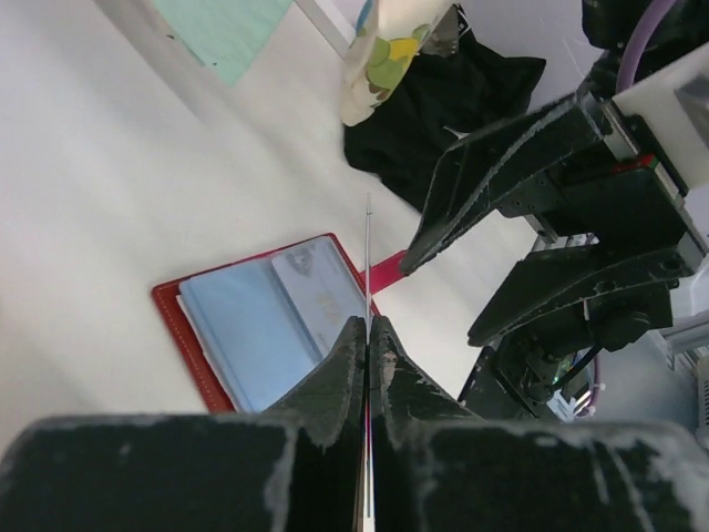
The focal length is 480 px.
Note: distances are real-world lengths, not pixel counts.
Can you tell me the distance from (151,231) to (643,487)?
0.31m

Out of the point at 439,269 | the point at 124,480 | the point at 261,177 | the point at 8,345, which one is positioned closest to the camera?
the point at 124,480

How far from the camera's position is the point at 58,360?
0.803 ft

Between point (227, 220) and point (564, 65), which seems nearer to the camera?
point (227, 220)

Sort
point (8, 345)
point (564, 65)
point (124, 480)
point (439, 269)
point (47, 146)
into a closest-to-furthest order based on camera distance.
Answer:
point (124, 480) < point (8, 345) < point (47, 146) < point (439, 269) < point (564, 65)

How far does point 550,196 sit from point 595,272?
0.159 feet

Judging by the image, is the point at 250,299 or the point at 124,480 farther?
the point at 250,299

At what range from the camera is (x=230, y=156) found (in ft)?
1.22

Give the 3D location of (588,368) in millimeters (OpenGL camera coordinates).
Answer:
(273, -120, -544)

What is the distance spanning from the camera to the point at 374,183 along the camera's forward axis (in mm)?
465

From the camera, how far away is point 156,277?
11.59 inches

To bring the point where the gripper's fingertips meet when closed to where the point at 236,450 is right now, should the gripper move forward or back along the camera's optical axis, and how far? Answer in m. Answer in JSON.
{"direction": "back", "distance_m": 0.117}

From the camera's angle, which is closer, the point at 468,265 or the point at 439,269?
the point at 439,269

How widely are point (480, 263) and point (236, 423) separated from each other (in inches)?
19.91

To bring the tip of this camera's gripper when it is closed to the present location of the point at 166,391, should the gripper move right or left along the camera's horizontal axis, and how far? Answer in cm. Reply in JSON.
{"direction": "left", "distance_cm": 10.8}

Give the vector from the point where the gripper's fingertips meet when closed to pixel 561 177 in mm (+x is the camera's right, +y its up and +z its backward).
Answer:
(104, 65, -98)

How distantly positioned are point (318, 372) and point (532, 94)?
0.69 meters

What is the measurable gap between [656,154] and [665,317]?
0.25 metres

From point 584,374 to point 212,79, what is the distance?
1.604 feet

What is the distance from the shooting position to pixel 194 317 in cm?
28.6

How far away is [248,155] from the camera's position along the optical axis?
0.38m

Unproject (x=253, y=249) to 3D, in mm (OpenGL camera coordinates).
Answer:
(-72, 11, -346)

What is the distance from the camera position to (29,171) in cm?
27.8

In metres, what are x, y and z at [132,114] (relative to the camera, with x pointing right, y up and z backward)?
(-0.153, 0.104, -0.335)

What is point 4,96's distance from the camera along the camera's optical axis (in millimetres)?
288

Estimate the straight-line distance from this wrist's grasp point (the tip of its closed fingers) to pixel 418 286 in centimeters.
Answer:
29.4

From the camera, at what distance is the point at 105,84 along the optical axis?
1.093 feet
